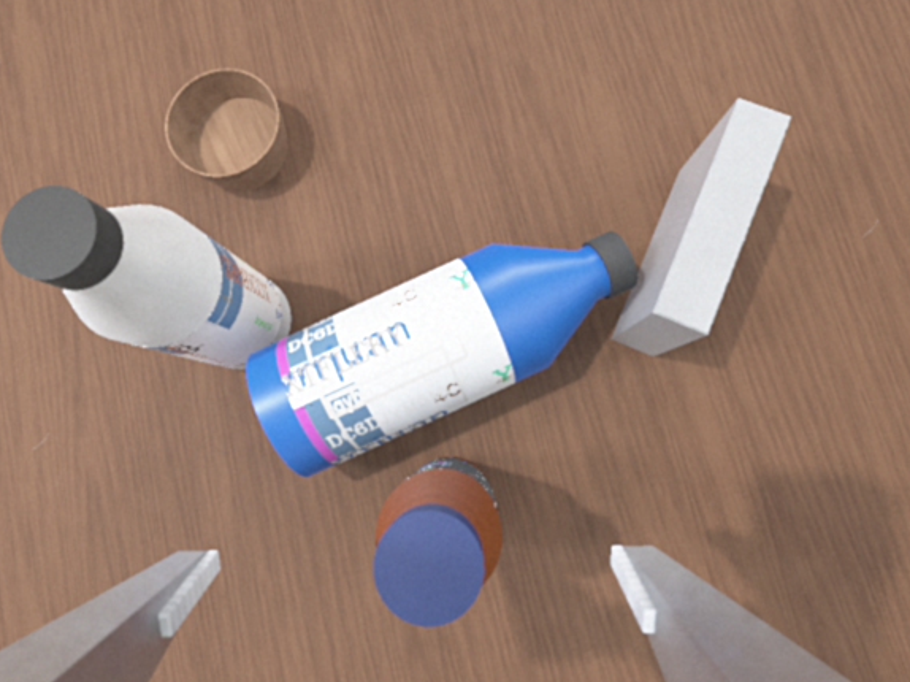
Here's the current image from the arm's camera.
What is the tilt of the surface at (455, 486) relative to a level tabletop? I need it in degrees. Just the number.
72
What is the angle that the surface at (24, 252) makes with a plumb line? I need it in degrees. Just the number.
90
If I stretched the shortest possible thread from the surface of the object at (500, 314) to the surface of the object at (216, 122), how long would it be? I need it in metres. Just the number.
0.096
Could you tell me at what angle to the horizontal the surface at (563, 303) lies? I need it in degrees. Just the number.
39
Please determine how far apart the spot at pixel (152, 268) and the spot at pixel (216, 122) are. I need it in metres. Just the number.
0.165
